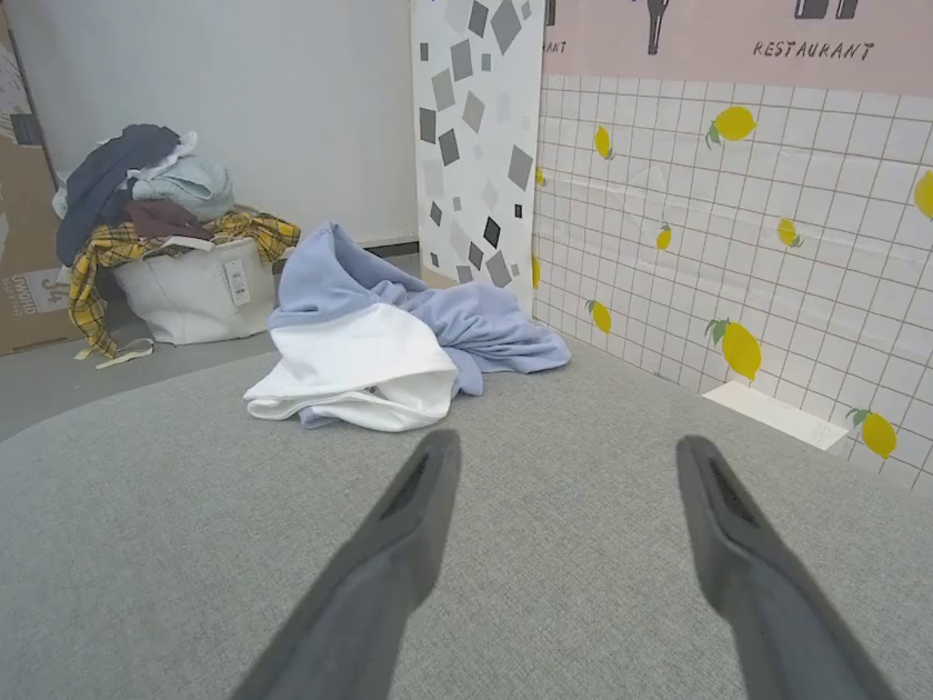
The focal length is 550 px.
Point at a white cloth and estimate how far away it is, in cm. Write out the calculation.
Pixel: (367, 370)
Edge pixels: (282, 356), (456, 375)
Apparent size = √((456 - 282)² + (375 - 356)²) = 175 px
Real size ≈ 12.7 cm
Distance from the camera = focal length · real size / apparent size = 550 · 12.7 / 175 = 39.9 cm
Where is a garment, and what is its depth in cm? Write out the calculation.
Pixel: (140, 148)
Edge pixels: (56, 249), (150, 125)
Apparent size = √((150 - 56)² + (249 - 125)²) = 156 px
Real size ≈ 34.6 cm
Distance from the camera = focal length · real size / apparent size = 550 · 34.6 / 156 = 122.0 cm
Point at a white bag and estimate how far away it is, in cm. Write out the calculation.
Pixel: (199, 292)
Edge pixels: (188, 251), (206, 342)
Apparent size = √((206 - 188)² + (342 - 251)²) = 93 px
Real size ≈ 23.0 cm
Distance from the camera = focal length · real size / apparent size = 550 · 23.0 / 93 = 136.0 cm
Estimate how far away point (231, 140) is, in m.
1.577
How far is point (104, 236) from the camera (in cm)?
114.7
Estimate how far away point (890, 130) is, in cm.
71.3
